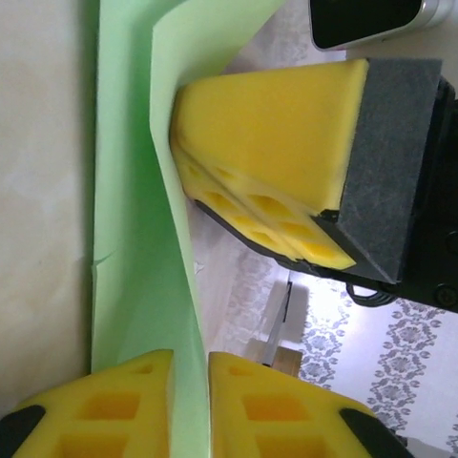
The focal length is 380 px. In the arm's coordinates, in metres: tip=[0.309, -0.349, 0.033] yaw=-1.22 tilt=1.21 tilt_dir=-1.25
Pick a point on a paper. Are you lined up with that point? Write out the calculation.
Paper: at (127, 239)
Where the gripper would land, going straight down: (136, 352)
Gap right in the picture ≈ 0.001 m
Gap up in the picture ≈ 0.033 m
Picture right, in the arm's axes = (cos(yaw), sin(yaw)) = (cos(-1.22), sin(-1.22)) = (0.344, -0.939)
Picture up, in the arm's axes = (-sin(yaw), cos(yaw)) = (0.939, 0.344)
Move = gap right × picture right + gap up × picture up = 0.001 × (0.344, -0.939) + 0.033 × (0.939, 0.344) = (0.031, 0.010) m
Goal = tip + move = (0.309, -0.349) + (0.031, 0.010) = (0.340, -0.339) m
Distance to move = √(0.031² + 0.010²) = 0.033 m
Lined up (within 0.02 m)? 0.033 ≥ 0.02, so no
